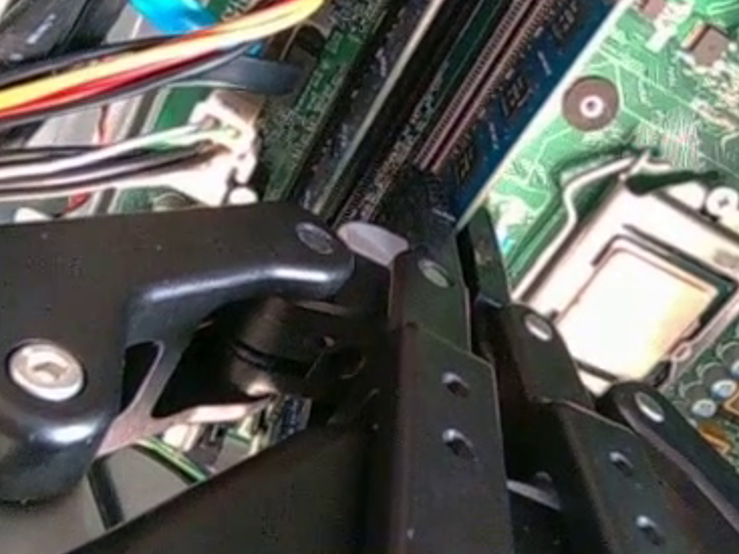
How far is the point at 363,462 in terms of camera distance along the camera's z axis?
0.285 feet

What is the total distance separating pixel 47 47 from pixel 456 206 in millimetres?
78

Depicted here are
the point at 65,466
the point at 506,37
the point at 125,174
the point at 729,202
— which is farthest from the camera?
the point at 729,202

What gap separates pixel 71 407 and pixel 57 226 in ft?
0.10

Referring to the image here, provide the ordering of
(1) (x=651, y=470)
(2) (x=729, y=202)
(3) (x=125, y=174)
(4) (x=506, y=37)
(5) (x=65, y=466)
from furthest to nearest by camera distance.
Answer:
(2) (x=729, y=202) > (4) (x=506, y=37) > (3) (x=125, y=174) > (1) (x=651, y=470) > (5) (x=65, y=466)

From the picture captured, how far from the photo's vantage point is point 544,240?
0.19 metres

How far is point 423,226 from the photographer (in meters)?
0.14

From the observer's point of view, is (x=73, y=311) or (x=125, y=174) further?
(x=125, y=174)

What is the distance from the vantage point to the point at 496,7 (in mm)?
158

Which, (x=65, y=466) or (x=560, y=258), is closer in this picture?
(x=65, y=466)

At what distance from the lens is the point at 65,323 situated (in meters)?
0.08

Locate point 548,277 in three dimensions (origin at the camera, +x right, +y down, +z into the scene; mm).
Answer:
(42, 0, 187)

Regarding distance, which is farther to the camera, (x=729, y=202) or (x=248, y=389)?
(x=729, y=202)

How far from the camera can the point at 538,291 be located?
0.19 meters

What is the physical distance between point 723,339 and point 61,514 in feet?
0.56

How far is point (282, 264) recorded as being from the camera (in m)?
0.11

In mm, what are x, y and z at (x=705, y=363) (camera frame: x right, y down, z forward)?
(85, 22, 200)

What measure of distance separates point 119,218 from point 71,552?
4.7 centimetres

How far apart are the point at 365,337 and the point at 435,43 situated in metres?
0.07

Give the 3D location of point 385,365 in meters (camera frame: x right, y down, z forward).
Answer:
(0.002, 0.011, 0.101)

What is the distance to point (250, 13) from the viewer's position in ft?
0.41

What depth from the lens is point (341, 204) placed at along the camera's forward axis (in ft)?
0.57

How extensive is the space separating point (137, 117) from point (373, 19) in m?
0.06
